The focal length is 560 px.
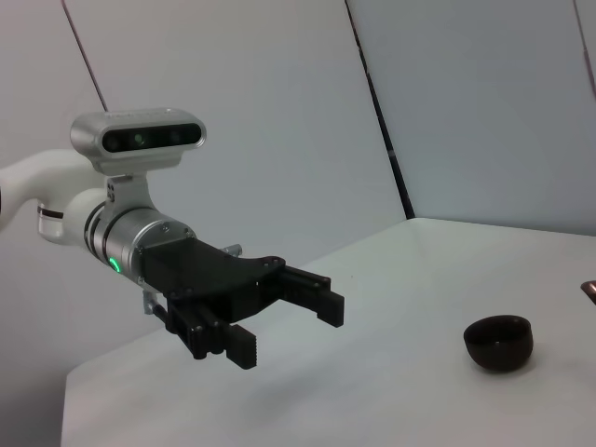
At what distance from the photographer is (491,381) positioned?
0.43m

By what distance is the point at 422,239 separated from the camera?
2.734 ft

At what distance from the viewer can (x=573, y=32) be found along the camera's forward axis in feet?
1.87

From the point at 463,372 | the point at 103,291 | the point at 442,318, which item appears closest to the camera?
the point at 463,372

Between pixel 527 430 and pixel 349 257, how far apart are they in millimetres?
517

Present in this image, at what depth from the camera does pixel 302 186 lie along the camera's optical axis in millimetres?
899

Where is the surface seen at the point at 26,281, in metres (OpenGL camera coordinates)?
(-0.368, -0.076, -0.754)

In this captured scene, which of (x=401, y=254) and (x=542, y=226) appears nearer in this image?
(x=542, y=226)

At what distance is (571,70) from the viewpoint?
0.59 metres

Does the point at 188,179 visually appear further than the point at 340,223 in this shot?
No

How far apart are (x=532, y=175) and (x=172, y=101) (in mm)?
494

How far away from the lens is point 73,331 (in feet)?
2.57

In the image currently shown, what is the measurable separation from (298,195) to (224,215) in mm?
124

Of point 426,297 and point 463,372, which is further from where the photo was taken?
point 426,297

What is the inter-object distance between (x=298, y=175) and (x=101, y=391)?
1.389ft

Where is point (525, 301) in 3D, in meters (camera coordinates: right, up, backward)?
(0.211, -0.073, -0.541)

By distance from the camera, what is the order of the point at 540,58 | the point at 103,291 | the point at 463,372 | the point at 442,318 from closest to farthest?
the point at 463,372 → the point at 442,318 → the point at 540,58 → the point at 103,291

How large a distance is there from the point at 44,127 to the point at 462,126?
22.02 inches

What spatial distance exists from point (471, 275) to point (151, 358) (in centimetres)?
40.8

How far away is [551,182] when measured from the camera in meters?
0.68

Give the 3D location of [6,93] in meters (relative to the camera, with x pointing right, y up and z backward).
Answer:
(-0.381, 0.168, -0.728)

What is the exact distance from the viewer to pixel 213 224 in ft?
2.79

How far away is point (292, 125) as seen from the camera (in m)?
0.88
